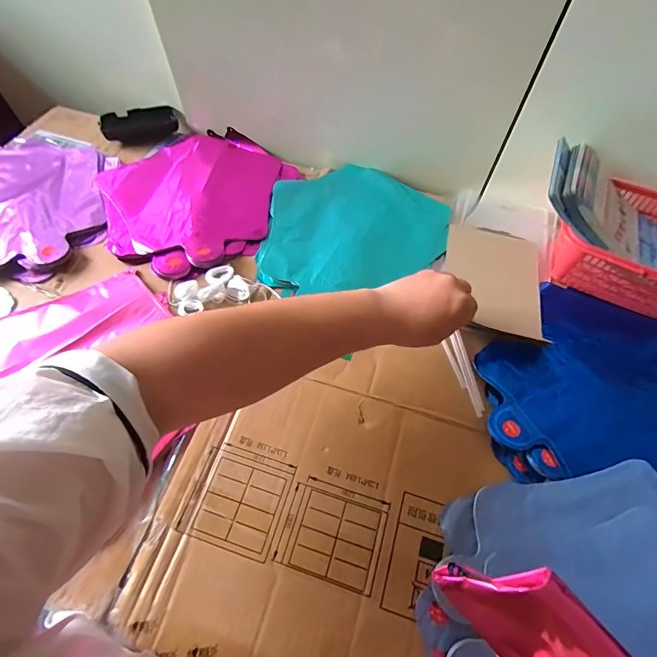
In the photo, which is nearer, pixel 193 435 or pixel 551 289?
pixel 193 435

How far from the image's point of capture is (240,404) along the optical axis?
0.287 meters

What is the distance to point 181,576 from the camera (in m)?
0.314

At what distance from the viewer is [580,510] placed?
0.333m

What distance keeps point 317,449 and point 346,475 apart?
0.116 ft

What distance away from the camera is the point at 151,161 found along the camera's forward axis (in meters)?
0.566

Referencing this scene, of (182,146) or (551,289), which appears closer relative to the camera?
(551,289)

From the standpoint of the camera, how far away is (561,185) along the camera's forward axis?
15.59 inches

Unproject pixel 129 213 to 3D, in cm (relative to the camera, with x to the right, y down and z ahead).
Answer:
(-26.0, -15.0, 49.9)

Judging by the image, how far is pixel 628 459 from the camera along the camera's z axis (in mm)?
352

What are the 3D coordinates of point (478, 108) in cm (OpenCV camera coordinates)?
(25.2, -36.8, 64.0)

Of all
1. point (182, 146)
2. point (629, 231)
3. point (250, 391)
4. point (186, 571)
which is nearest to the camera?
point (250, 391)

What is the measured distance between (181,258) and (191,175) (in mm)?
156

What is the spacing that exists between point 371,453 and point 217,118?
53.4cm

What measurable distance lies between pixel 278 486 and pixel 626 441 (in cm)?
33.0

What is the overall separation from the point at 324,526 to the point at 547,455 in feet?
0.695

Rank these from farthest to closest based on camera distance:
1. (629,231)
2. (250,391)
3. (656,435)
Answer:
(629,231) → (656,435) → (250,391)

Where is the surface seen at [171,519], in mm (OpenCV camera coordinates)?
(-137, 166, 333)

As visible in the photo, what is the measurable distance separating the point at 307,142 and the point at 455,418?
0.457 metres

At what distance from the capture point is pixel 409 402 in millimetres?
384

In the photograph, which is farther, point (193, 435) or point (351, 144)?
point (351, 144)

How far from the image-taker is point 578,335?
427mm

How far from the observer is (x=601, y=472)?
34.4cm
